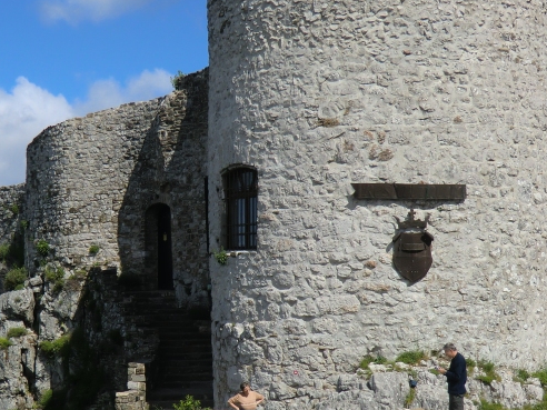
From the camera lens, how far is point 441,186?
50.5 feet

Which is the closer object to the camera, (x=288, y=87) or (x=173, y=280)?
(x=288, y=87)

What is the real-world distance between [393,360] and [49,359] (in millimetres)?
10878

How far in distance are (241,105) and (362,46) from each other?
7.73ft

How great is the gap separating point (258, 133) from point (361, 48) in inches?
89.1

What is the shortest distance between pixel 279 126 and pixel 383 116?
5.71 ft

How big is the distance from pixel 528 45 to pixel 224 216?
6.20 meters

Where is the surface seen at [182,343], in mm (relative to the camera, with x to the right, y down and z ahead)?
(-2073, 3184, 20613)

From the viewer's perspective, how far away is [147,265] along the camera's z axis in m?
23.5

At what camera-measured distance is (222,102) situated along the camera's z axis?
16549 mm

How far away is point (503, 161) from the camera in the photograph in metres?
16.0

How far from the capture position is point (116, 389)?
20.4 meters

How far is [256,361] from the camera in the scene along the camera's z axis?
50.5ft

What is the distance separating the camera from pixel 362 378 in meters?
14.7

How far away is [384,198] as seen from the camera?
15171mm

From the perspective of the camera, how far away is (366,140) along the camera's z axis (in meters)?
15.2

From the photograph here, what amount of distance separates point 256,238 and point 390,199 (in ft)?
7.91

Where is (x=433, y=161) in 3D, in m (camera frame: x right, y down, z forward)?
(2.64, -0.72, 15.37)

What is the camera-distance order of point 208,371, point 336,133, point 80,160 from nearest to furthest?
point 336,133 < point 208,371 < point 80,160

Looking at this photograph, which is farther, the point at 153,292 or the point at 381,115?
the point at 153,292

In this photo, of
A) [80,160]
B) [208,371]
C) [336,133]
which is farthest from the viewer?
[80,160]

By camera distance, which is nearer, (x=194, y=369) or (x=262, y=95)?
(x=262, y=95)

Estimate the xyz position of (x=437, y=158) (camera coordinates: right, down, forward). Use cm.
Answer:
(272, -78, 1540)
